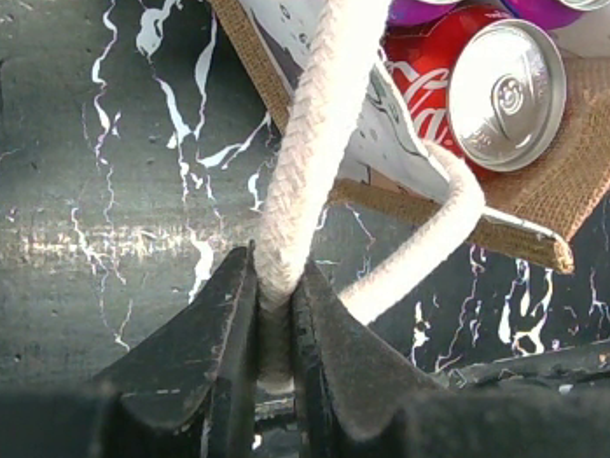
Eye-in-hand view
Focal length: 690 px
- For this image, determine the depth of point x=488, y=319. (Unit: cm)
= 41.7
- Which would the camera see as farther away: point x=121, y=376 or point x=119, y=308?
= point x=119, y=308
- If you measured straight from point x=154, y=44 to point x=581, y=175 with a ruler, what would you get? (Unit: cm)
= 18.1
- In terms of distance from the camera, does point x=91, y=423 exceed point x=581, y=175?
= no
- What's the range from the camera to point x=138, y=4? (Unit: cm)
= 28.6
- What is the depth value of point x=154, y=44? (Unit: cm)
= 29.3
